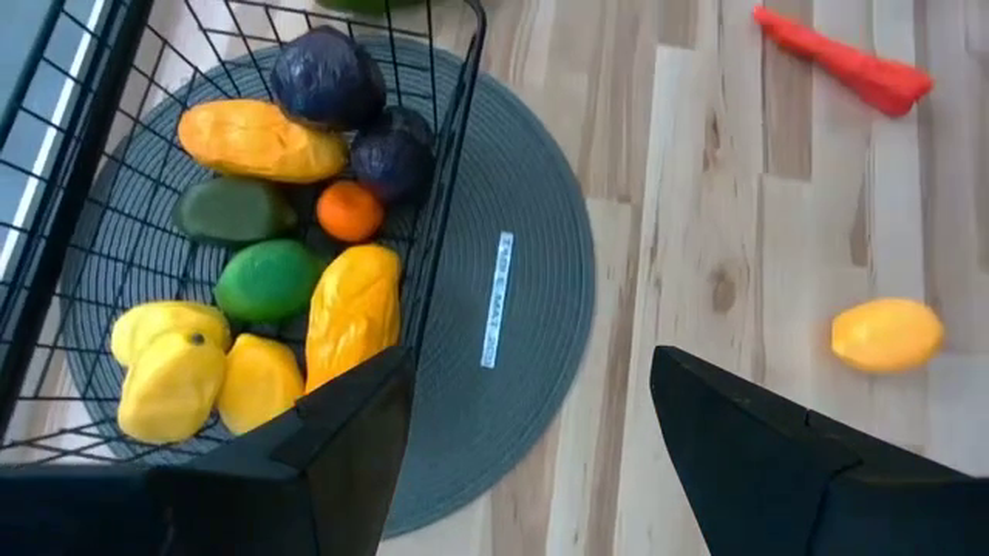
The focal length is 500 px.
How should I move, left or right, to get my gripper in line with the small orange fruit at (348, 207)?
left
Distance, please: fingertips to the darker green fruit at (266, 284).
249 millimeters
How far is the small orange fruit at (348, 207) in front of your fingers, counting only the gripper's forward direction?
233 millimeters
